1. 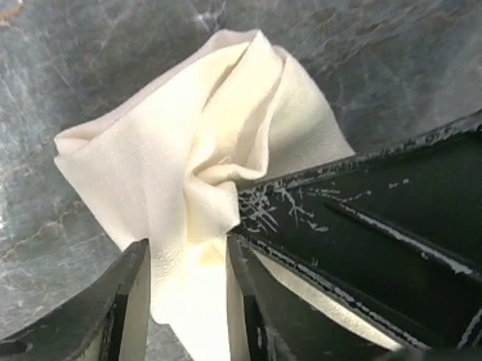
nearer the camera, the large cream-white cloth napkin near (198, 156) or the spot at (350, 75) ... The large cream-white cloth napkin near (198, 156)
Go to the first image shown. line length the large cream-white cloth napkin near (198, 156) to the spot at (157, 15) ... 4.7 centimetres
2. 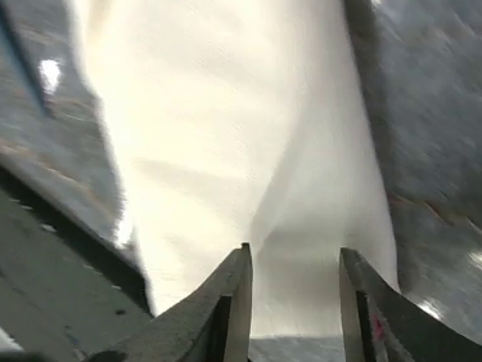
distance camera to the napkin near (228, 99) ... 15.0 centimetres
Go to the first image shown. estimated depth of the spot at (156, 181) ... 15.9 centimetres
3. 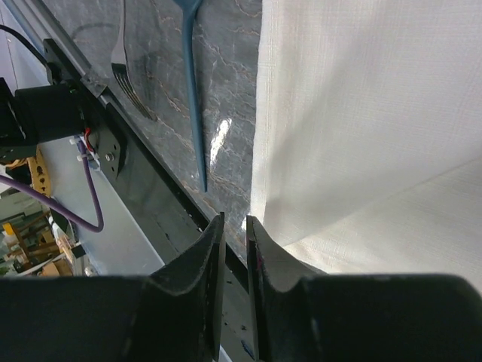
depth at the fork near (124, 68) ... 23.3 centimetres
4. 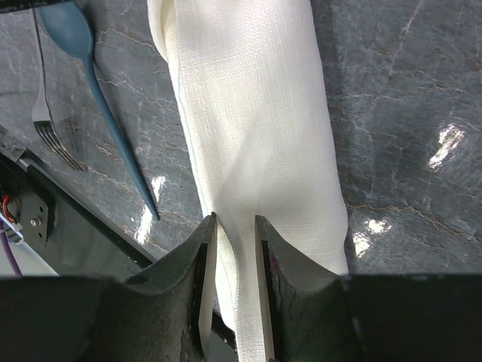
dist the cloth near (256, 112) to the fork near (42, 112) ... 18.9 centimetres
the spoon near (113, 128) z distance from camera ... 22.0 centimetres
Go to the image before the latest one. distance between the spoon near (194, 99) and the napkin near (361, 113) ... 11.8 centimetres
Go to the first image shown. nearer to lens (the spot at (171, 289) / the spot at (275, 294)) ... The spot at (275, 294)
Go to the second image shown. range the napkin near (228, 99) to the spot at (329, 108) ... 3.1 centimetres
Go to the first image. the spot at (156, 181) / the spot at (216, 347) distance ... 7.1 centimetres
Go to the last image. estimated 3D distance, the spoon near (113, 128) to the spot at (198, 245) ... 15.5 centimetres
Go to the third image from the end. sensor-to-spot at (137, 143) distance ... 17.2 centimetres
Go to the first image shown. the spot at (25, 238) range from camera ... 16.7 centimetres
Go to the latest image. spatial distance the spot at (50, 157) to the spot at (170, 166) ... 15.7 centimetres
